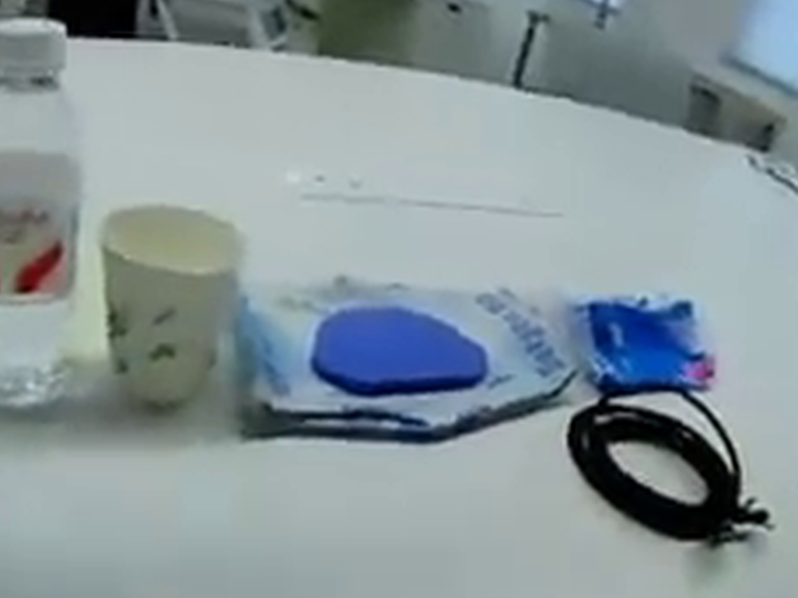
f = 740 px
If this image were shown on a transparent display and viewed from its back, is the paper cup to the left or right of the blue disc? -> right
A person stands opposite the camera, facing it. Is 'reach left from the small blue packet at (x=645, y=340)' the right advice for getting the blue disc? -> no
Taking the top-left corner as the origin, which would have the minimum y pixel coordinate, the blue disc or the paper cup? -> the paper cup
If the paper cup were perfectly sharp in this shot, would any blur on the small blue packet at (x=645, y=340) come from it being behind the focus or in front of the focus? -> behind the focus
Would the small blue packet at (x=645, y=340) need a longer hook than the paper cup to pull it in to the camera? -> yes
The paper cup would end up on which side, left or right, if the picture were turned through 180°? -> right
